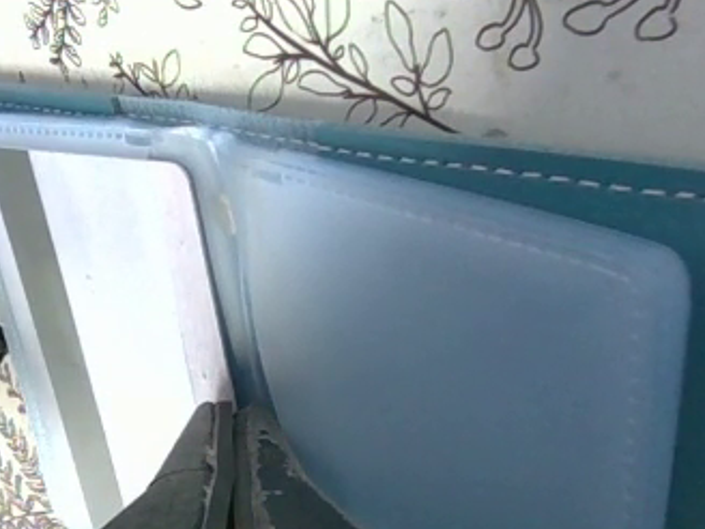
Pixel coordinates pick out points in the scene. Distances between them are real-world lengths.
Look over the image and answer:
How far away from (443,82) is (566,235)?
0.074ft

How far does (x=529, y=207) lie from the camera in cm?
10.2

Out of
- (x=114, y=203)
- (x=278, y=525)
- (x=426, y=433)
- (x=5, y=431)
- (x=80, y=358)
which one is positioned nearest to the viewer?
(x=278, y=525)

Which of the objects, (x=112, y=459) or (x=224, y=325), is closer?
(x=224, y=325)

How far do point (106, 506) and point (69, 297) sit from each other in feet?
0.165

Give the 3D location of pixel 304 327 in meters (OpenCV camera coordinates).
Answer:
(-0.007, 0.009, 0.128)

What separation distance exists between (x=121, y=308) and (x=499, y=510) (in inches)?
2.78

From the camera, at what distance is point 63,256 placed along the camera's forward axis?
0.155m

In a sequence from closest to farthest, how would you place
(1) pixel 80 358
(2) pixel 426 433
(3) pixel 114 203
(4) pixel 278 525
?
1. (4) pixel 278 525
2. (2) pixel 426 433
3. (3) pixel 114 203
4. (1) pixel 80 358

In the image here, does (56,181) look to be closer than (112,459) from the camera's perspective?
Yes

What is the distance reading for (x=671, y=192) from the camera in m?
0.092

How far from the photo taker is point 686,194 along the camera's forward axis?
0.300ft

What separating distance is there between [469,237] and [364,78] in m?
0.024

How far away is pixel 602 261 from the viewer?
0.095 metres

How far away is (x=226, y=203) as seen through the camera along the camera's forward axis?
0.128 metres

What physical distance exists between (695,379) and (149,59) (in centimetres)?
8.7

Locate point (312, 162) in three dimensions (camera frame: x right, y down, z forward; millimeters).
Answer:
(-5, -13, 117)

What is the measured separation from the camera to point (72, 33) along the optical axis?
14.9 cm

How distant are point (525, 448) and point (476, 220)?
2.8 cm

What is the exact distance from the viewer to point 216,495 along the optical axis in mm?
99

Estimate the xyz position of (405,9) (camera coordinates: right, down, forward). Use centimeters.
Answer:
(0.5, -2.8, 10.6)

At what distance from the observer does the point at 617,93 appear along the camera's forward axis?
9.4 centimetres

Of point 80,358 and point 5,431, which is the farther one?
point 5,431
